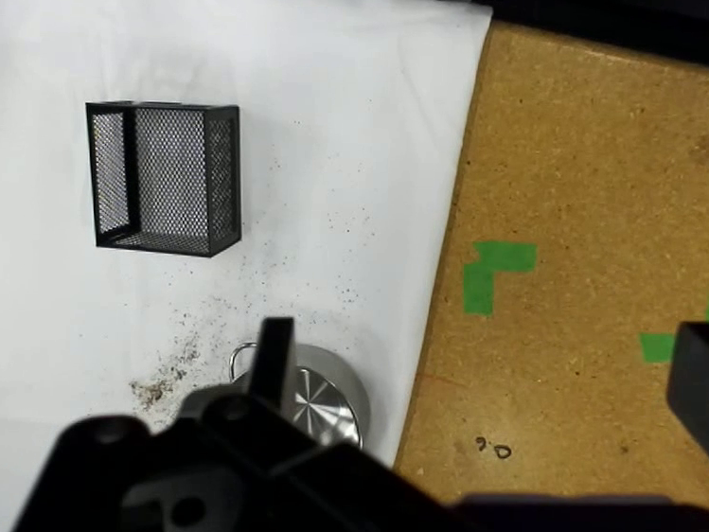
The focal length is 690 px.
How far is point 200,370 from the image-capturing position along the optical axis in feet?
2.084

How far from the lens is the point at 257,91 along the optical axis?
55.5 cm

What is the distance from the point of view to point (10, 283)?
659 millimetres

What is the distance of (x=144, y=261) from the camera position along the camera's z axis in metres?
0.621

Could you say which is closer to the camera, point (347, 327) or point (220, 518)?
point (220, 518)

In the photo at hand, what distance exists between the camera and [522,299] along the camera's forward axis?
0.545 meters

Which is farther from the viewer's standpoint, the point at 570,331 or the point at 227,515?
the point at 570,331

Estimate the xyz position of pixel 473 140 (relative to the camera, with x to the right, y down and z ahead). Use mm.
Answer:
(90, -95, 525)

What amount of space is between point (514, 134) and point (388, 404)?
24.7 cm

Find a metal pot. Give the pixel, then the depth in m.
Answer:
(331, 393), 0.561 m

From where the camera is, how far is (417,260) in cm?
55.5

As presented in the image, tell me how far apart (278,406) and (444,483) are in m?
0.512

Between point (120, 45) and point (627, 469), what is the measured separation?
53.7 cm

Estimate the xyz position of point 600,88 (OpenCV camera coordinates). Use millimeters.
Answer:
(175, -127, 493)

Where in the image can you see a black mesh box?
[168, 176]

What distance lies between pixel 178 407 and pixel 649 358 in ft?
1.351

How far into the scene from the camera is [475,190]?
1.751 feet

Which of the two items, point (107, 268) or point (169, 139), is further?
point (107, 268)

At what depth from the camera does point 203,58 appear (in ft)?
1.835
